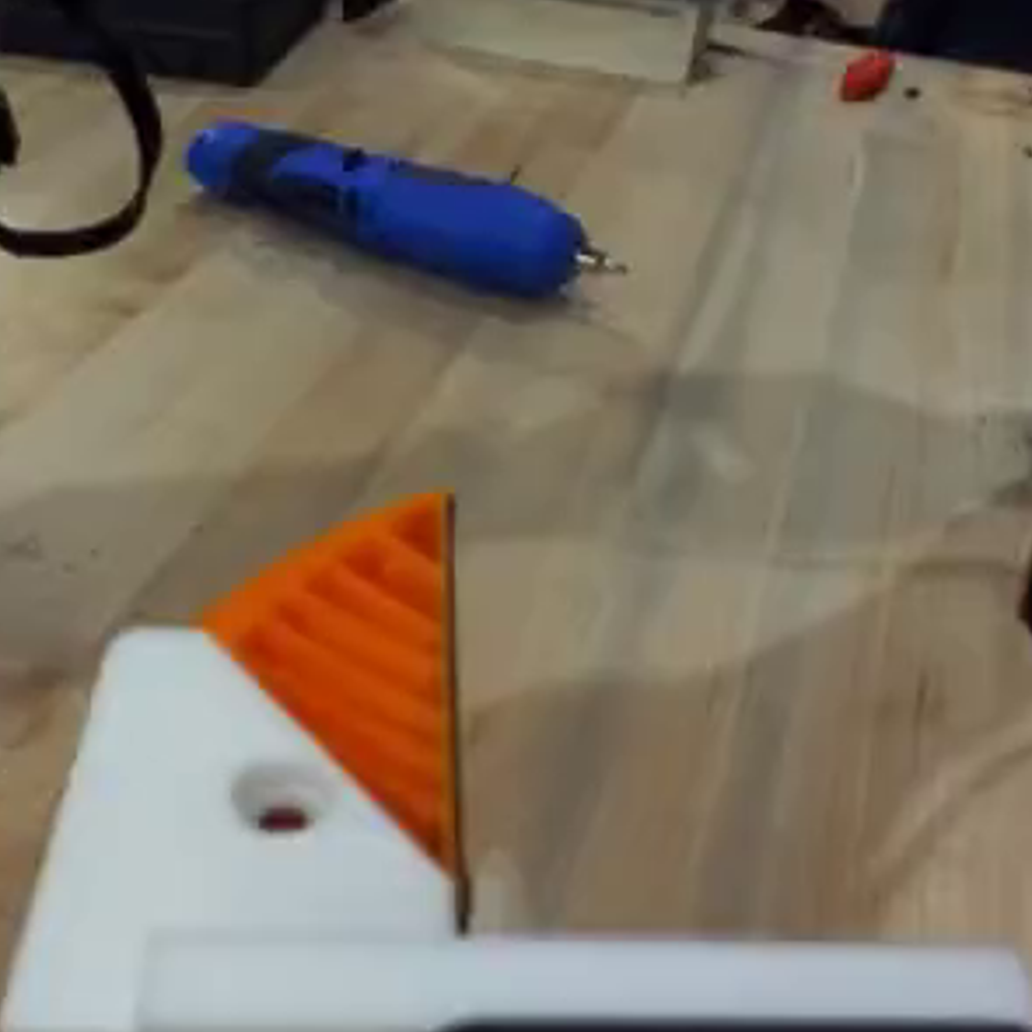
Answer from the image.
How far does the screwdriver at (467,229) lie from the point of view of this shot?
0.567 metres
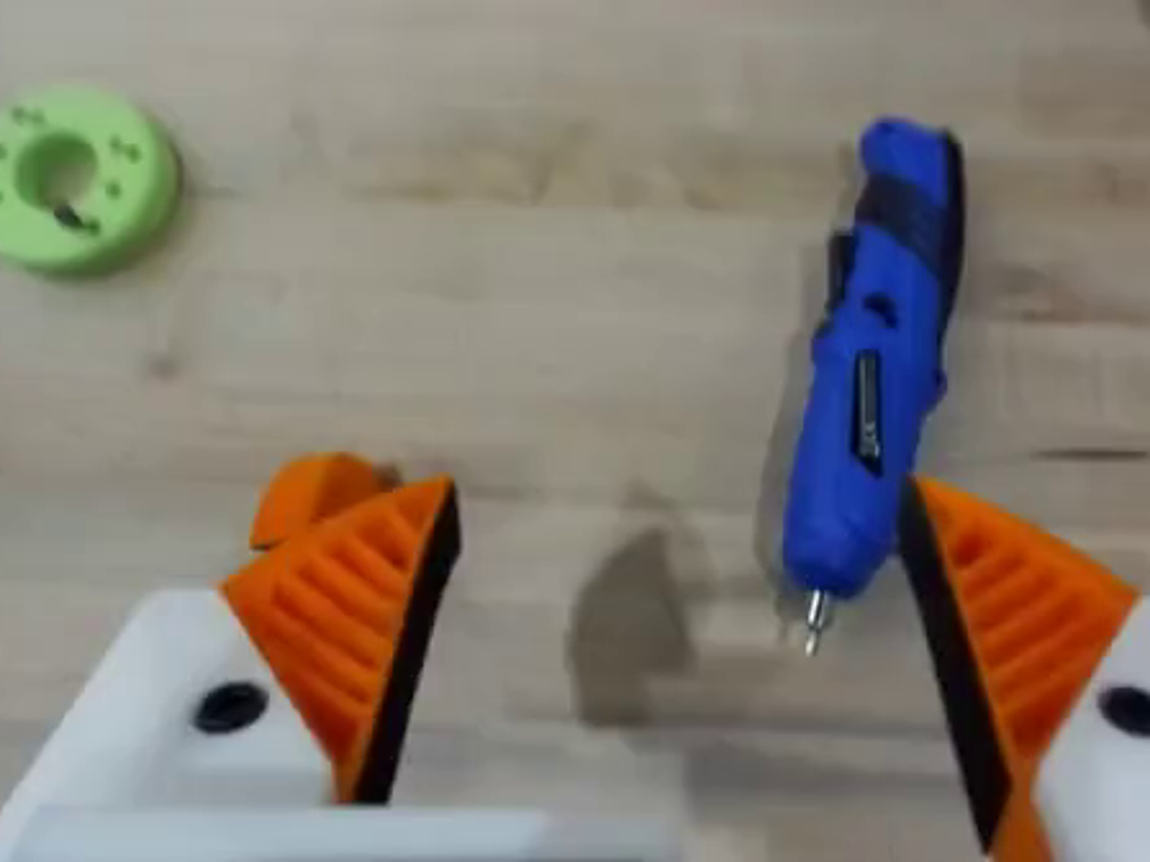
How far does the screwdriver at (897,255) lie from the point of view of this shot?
0.379 metres
